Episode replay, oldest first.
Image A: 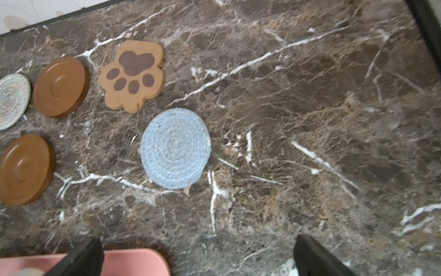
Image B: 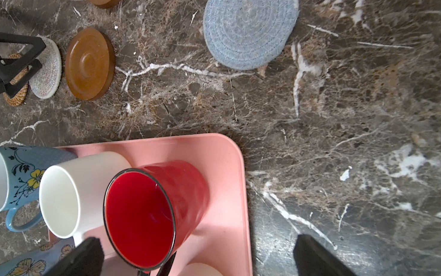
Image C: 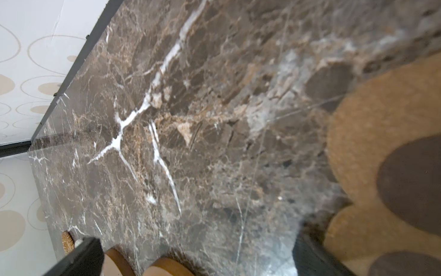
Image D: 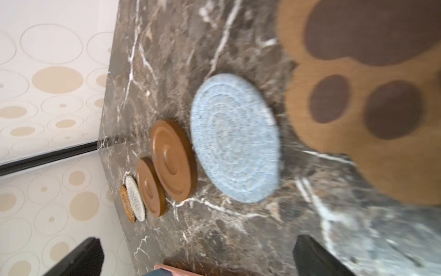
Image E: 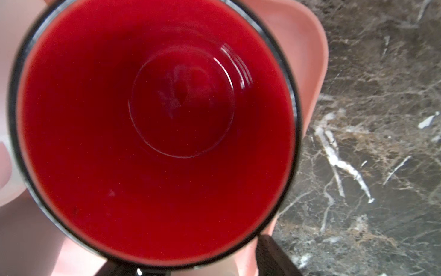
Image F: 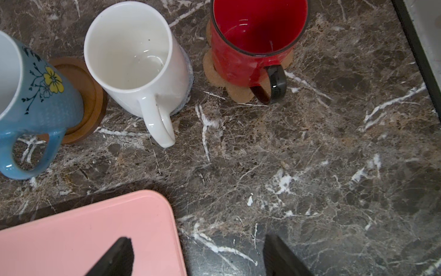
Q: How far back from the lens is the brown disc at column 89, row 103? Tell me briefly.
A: Somewhere near 24 cm.
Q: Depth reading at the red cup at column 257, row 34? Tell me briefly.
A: Looks like 26 cm.
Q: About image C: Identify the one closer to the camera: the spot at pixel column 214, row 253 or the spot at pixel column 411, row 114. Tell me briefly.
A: The spot at pixel column 411, row 114 is nearer.
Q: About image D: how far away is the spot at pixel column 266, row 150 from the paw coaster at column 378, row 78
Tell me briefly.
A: Looks like 7 cm.
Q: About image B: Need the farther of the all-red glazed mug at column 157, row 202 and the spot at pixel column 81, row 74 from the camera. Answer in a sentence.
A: The more distant is the spot at pixel column 81, row 74.
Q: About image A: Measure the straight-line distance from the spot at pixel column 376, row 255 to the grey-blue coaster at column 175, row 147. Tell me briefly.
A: I get 25 cm.
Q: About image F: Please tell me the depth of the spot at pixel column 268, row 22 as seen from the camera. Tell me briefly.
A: The depth is 24 cm.
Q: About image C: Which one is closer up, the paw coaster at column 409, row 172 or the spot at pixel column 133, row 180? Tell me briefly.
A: The paw coaster at column 409, row 172 is nearer.
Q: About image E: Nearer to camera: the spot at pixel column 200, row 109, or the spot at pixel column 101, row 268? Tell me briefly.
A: That's the spot at pixel column 101, row 268.
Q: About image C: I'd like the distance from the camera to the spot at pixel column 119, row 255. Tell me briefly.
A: Approximately 24 cm.
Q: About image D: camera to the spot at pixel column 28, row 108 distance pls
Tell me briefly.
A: 48 cm from the camera.
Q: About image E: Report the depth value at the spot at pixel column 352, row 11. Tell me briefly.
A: 14 cm from the camera.
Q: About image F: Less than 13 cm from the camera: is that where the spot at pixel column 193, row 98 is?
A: No
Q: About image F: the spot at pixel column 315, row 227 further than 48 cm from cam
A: No
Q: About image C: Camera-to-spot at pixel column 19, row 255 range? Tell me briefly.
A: Looks like 55 cm.
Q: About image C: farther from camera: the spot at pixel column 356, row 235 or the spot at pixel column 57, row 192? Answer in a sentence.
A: The spot at pixel column 57, row 192 is the farther one.
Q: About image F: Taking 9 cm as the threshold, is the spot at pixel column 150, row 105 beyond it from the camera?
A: Yes
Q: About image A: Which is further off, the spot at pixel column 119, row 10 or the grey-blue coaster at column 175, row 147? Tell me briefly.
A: The spot at pixel column 119, row 10, I'd say.
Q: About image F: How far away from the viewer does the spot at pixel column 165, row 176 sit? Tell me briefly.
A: Maybe 25 cm.
